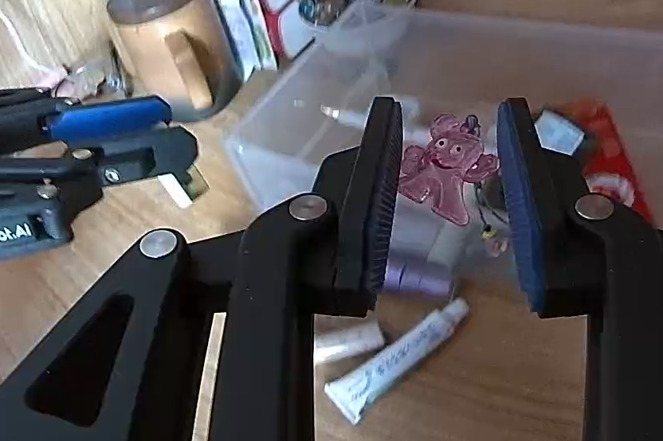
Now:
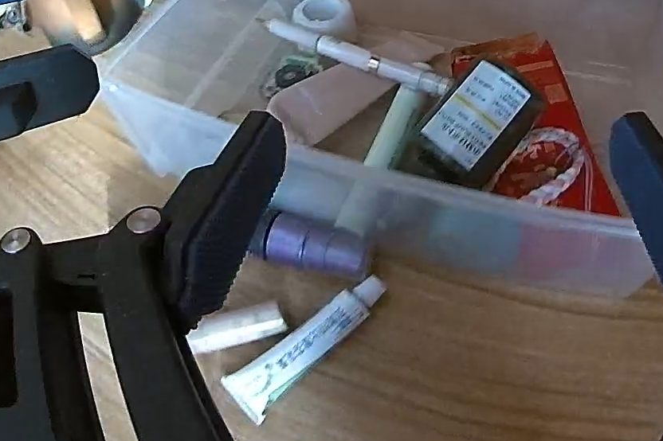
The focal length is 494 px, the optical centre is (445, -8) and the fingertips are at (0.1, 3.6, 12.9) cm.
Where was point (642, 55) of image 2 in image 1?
out of view
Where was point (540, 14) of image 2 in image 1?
[597, 80]
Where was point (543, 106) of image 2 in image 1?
[601, 158]
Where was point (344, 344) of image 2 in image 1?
[434, 355]
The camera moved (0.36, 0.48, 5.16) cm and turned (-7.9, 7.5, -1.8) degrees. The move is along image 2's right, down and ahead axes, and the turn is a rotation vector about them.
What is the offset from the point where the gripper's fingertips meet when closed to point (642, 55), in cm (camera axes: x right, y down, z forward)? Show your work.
Match in image 1: out of view, so can't triangulate
Estimated depth ≈ 27.9 cm
Right of the camera ≈ 11.9 cm
Down from the camera ≈ 3.8 cm
From the fingertips = (right, down, depth) - fingertips = (11.9, 3.8, 27.9) - (0.1, 3.6, 12.9) = (11.8, 0.2, 15.0) cm
If I closed now, would that point be between the fingertips? no
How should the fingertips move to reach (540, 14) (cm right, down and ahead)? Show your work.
Match in image 1: (597, 80)
Lens distortion: too large to triangulate
Estimated depth ≈ 28.7 cm
Right of the camera = (x - centre x) · depth / focal length = (540 - 445) · 28.7 / 494 = 5.5 cm
Down from the camera = (y - centre y) · depth / focal length = (14 - (-8)) · 28.7 / 494 = 1.3 cm
From the fingertips = (right, down, depth) - fingertips = (5.5, 1.3, 28.7) - (0.1, 3.6, 12.9) = (5.4, -2.3, 15.8) cm
If I closed now, would that point be between the fingertips? no
